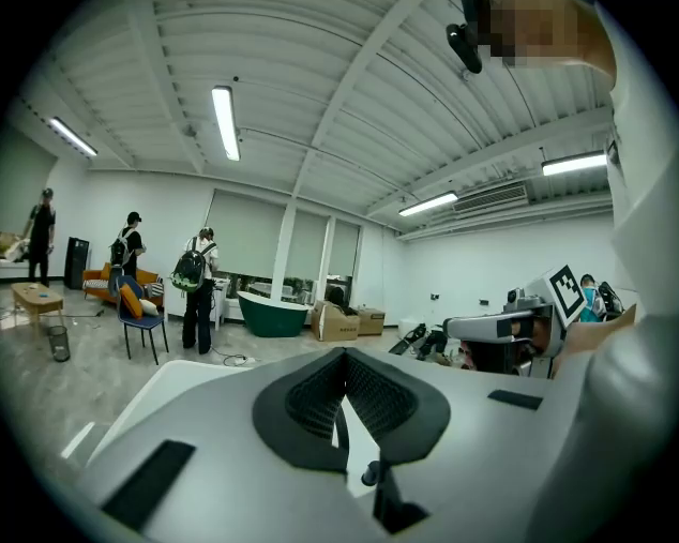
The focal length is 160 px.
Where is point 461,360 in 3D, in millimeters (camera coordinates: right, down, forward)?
(2112, 1558, 2210)

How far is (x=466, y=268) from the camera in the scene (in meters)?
2.761

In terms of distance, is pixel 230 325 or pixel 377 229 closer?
pixel 230 325

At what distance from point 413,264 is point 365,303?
65.09 inches

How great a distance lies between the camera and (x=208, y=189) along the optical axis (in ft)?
7.998

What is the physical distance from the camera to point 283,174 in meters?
2.583

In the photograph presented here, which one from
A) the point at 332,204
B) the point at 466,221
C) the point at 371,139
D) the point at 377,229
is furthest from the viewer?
the point at 377,229

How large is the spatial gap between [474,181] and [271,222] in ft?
12.027

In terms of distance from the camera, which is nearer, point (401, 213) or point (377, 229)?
point (401, 213)

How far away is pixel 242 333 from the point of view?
2.304 meters

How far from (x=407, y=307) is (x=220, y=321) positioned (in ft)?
13.893

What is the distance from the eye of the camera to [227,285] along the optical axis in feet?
9.103

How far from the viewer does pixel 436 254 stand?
11.314 feet

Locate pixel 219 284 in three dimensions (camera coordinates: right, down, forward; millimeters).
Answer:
(-1972, 211, 2303)

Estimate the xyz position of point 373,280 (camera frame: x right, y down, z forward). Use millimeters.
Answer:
(836, 214, 3950)

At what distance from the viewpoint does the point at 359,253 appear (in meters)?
3.809

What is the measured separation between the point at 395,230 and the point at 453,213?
5.488 feet

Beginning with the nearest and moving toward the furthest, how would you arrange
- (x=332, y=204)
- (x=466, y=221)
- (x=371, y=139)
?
(x=371, y=139) < (x=466, y=221) < (x=332, y=204)

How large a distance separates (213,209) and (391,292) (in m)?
4.493

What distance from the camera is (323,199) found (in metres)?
3.167

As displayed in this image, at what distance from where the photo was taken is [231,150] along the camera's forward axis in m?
1.532

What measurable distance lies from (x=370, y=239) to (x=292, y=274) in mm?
2025
